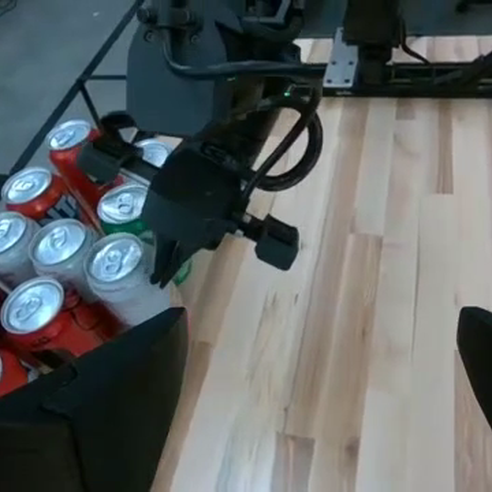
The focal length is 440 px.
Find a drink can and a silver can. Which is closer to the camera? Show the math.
Drink can: at (55, 330), depth: about 36.5 cm
Silver can: at (7, 231), depth: about 42.7 cm
Compare the depths: 36.5 < 42.7
Closer: drink can
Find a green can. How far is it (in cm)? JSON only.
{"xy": [119, 209], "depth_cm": 42.2}
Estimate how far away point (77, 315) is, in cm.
38.1
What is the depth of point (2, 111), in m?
2.352
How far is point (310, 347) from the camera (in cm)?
49.1
